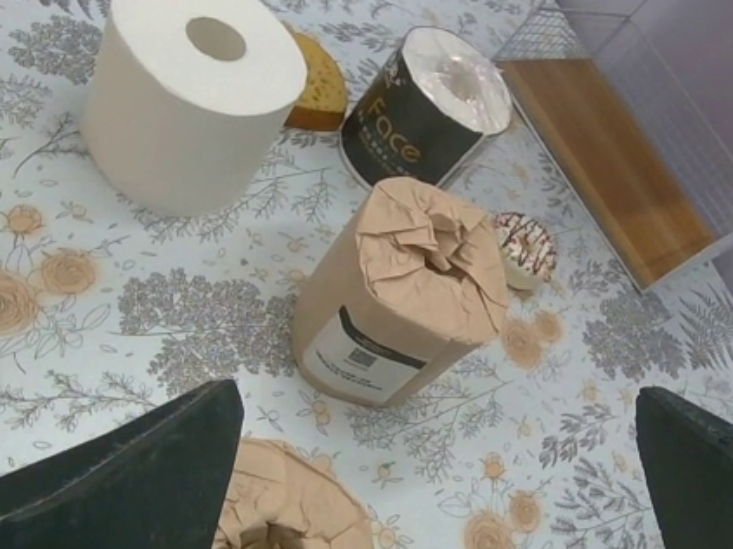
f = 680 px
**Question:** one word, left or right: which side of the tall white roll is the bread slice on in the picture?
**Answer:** right

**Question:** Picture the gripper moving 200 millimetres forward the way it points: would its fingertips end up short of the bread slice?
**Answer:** yes

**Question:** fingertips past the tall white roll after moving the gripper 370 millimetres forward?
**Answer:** yes

